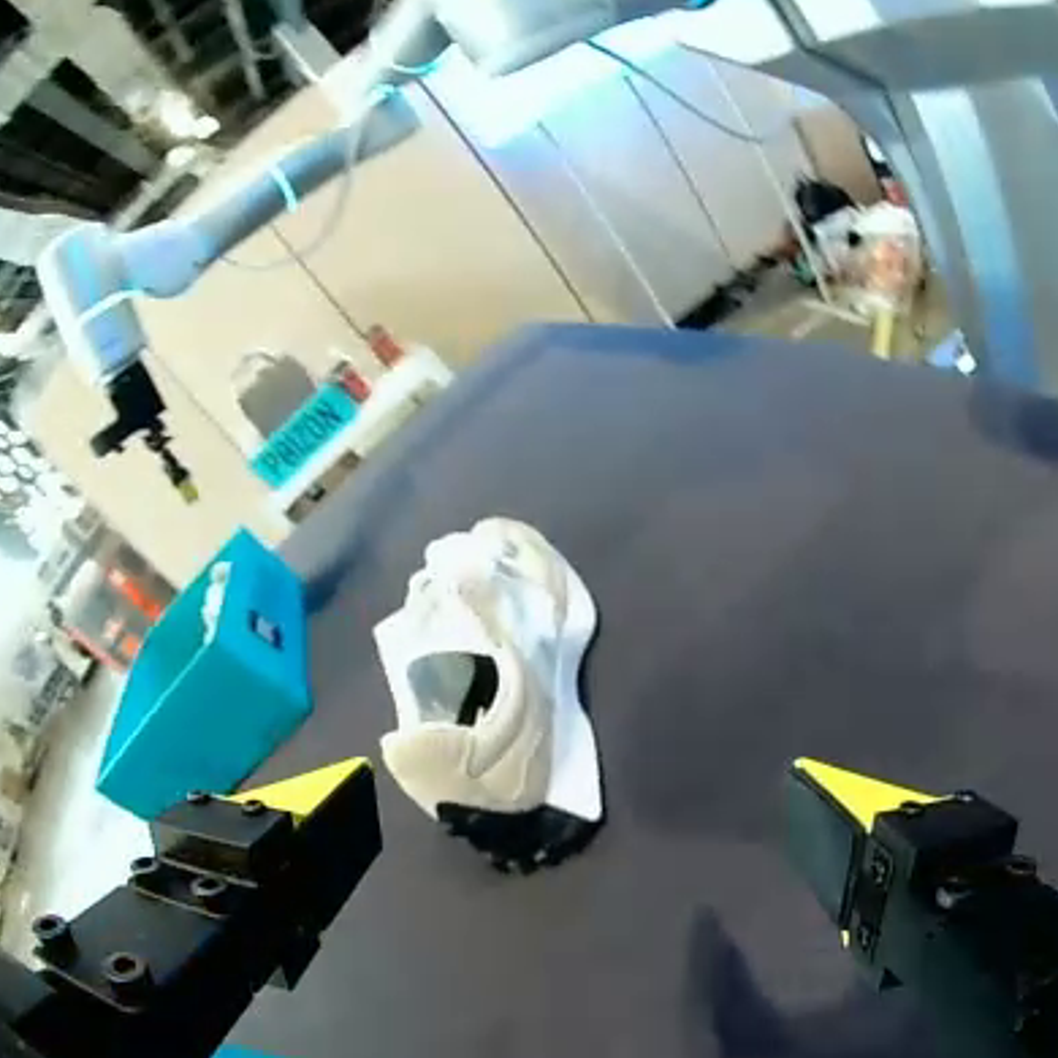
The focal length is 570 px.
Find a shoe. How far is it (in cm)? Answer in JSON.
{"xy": [489, 744], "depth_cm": 27.1}
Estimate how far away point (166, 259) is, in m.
0.484
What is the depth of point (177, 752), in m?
0.496
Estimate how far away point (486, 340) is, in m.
2.258
